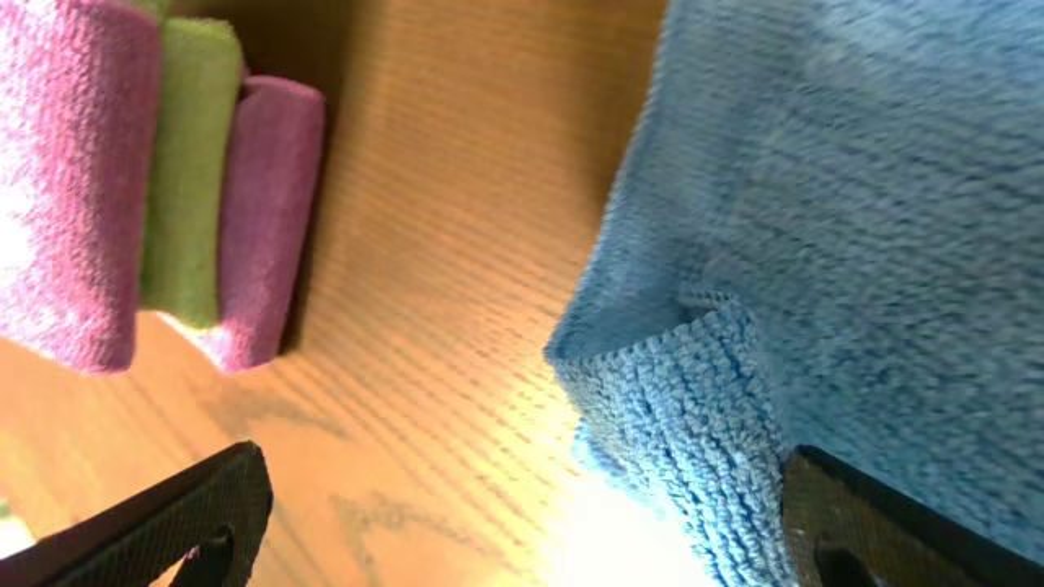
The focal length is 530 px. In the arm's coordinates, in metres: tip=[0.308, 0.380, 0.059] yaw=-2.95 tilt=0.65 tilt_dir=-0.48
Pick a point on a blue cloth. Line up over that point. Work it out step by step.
Blue cloth: at (806, 310)
Going straight down, the gripper lands at: (588, 436)
Error right in the picture ≈ 0.044 m
Error up in the picture ≈ 0.030 m
Picture right, in the arm's axes = (cos(yaw), sin(yaw)) = (cos(-2.95), sin(-2.95)) = (-0.982, -0.190)
Picture up, in the arm's axes = (-sin(yaw), cos(yaw)) = (0.190, -0.982)
Move = error right × picture right + error up × picture up = 0.044 × (-0.982, -0.190) + 0.030 × (0.190, -0.982) = (-0.038, -0.038) m
New position = tip + move = (0.308, 0.380) + (-0.038, -0.038) = (0.270, 0.342) m
Length of the move = √((-0.038)² + (-0.038)²) = 0.054 m
Lined up before the move (within 0.02 m)? 0.054 ≥ 0.02, so no
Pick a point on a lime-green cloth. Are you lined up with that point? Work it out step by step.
Lime-green cloth: at (201, 46)
Going straight down, the gripper lands at: (588, 436)
Error right in the picture ≈ -0.143 m
Error up in the picture ≈ 0.116 m
Picture right, in the arm's axes = (cos(yaw), sin(yaw)) = (cos(-2.95), sin(-2.95)) = (-0.982, -0.190)
Picture up, in the arm's axes = (-sin(yaw), cos(yaw)) = (0.190, -0.982)
Move = error right × picture right + error up × picture up = -0.143 × (-0.982, -0.190) + 0.116 × (0.190, -0.982) = (0.162, -0.087) m
New position = tip + move = (0.308, 0.380) + (0.162, -0.087) = (0.470, 0.293) m
Length of the move = √(0.162² + (-0.087)²) = 0.184 m
Lined up (within 0.02 m)? 0.184 ≥ 0.02, so no
